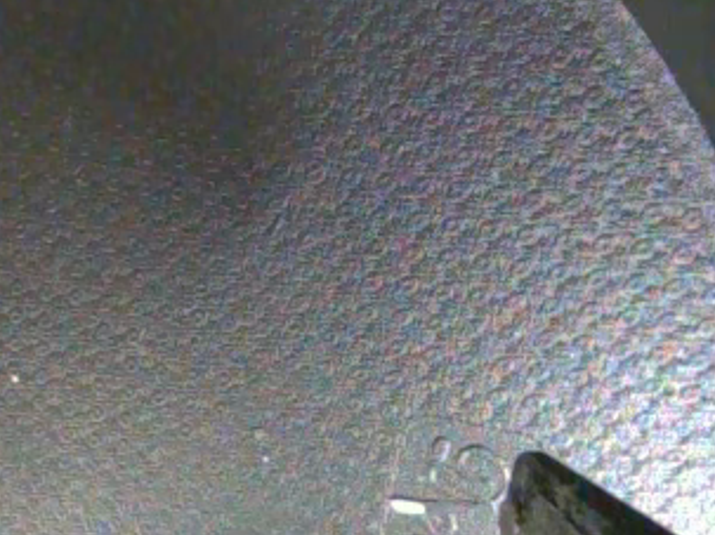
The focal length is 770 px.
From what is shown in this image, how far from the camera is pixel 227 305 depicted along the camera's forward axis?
155mm

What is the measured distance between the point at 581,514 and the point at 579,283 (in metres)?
0.075

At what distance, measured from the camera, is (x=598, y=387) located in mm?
158

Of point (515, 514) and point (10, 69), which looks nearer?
point (515, 514)

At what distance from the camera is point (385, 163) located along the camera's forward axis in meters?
0.148

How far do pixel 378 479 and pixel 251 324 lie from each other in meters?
0.041

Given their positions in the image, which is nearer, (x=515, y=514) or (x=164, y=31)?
(x=515, y=514)

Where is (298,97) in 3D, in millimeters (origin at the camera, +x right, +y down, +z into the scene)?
(-11, -32, 145)

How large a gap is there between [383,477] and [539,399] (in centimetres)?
3.4

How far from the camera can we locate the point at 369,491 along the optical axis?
165 mm

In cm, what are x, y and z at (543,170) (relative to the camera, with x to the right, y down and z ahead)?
(3.3, -1.8, 14.8)

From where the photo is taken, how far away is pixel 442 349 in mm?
157

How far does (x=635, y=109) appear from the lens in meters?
0.145

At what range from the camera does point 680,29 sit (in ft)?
0.445

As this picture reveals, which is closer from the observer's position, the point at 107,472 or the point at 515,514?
the point at 515,514

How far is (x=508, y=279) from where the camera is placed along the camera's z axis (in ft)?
0.502

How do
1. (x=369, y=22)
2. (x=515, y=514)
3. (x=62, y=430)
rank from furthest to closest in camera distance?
(x=62, y=430) → (x=369, y=22) → (x=515, y=514)

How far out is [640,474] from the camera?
162 mm

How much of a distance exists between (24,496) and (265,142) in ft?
0.322

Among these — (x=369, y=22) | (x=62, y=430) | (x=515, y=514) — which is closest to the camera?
(x=515, y=514)

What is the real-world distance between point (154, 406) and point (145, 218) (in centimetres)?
4.1

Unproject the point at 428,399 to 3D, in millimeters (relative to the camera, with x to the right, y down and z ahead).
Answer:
(13, 26, 159)

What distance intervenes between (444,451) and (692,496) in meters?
0.046
